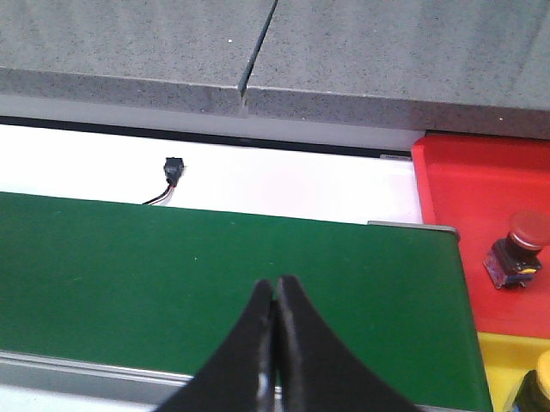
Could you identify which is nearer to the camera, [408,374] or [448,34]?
[408,374]

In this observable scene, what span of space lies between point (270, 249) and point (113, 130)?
33.8 centimetres

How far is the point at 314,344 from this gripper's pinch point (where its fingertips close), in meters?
0.037

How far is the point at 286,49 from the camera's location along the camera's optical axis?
1.799ft

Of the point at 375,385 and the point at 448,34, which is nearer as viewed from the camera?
the point at 375,385

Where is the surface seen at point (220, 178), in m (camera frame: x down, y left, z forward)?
(-0.021, 0.064, 0.519)

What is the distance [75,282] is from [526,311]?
39.9cm

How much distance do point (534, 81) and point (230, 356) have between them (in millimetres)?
542

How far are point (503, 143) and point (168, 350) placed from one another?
43.3 cm

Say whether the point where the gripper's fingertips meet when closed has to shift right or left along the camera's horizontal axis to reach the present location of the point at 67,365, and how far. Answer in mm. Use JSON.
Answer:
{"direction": "left", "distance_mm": 146}

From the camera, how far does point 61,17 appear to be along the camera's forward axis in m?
0.610

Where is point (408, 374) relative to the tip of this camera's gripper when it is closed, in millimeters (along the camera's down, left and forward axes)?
(89, -89, 172)

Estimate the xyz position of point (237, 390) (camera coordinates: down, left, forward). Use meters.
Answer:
(0.030, 0.005, 0.066)

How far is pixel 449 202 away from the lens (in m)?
0.490

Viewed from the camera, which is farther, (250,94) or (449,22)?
(449,22)

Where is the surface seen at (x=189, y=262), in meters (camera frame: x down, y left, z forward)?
(0.055, 0.069, 0.351)

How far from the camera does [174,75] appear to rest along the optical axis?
0.504 m

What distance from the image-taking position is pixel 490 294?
0.410 metres

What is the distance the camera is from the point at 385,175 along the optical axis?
525 mm

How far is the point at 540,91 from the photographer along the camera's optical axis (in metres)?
0.478

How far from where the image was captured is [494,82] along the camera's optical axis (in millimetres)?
491

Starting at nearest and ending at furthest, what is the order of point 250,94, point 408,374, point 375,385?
point 375,385 < point 408,374 < point 250,94

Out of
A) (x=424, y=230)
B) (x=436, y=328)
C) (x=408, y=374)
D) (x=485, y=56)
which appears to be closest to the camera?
(x=408, y=374)

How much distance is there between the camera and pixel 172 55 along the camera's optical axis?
535mm

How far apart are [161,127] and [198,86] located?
10.5 cm

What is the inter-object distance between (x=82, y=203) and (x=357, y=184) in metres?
0.304

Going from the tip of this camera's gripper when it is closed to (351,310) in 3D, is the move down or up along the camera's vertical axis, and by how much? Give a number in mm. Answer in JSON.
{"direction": "down", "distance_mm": 55}
